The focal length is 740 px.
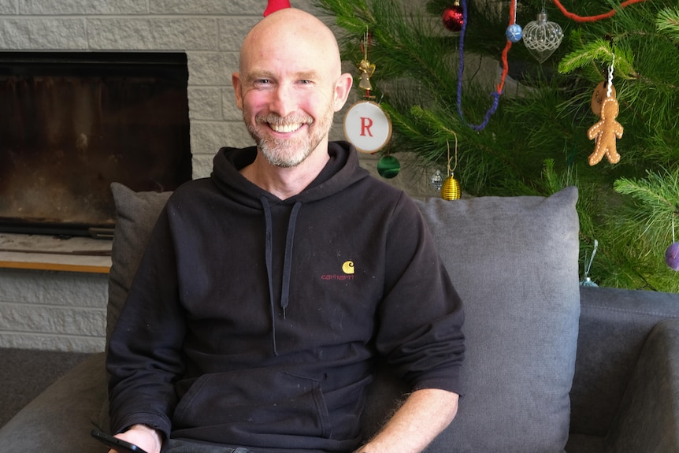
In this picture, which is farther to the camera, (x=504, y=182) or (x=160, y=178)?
(x=160, y=178)

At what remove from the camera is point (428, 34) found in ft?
6.52

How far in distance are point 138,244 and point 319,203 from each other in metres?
0.36

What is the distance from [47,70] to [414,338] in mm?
1924

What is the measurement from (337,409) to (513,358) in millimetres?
311

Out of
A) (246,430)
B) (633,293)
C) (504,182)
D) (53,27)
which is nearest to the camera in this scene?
(246,430)

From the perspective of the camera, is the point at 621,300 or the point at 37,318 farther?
the point at 37,318

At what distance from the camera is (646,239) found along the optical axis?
1510 mm

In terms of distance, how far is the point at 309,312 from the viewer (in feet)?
4.09

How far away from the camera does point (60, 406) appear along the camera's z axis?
133cm

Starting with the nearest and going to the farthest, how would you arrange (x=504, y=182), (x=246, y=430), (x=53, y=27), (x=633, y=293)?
(x=246, y=430), (x=633, y=293), (x=504, y=182), (x=53, y=27)

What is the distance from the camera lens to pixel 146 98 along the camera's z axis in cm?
255

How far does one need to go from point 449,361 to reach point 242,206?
0.45 m

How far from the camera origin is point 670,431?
1011mm

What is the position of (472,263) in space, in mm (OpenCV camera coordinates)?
(233, 65, 1299)

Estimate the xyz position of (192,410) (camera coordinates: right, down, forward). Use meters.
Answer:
(-0.25, 0.31, 1.23)

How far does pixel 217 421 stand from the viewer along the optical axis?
1.21 meters

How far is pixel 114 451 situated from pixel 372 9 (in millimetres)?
1069

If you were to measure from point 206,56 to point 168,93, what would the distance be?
26cm

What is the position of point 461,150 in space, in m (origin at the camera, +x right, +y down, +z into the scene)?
(0.27, -0.17, 1.65)

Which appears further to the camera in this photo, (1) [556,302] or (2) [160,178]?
(2) [160,178]

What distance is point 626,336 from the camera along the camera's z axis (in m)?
1.35

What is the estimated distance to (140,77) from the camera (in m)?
2.52
